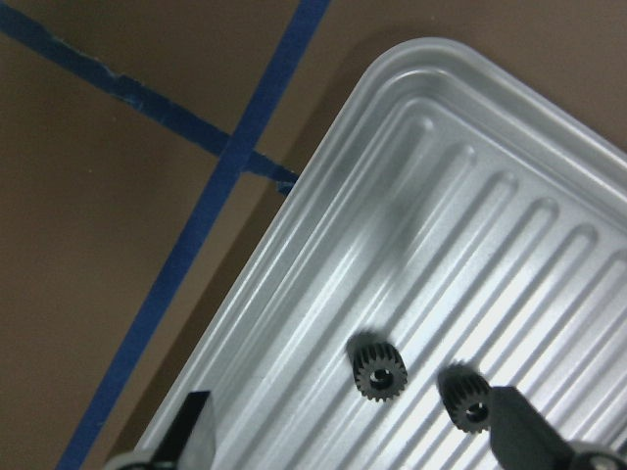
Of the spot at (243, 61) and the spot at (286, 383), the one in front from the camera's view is the spot at (243, 61).
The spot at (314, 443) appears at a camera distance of 20.4 cm.
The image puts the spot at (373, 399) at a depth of 20.0 cm.
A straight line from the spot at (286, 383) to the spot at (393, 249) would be 7.4 cm long.
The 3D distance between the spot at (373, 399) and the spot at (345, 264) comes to 6.3 cm.
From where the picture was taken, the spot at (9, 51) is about 17.1 cm away.
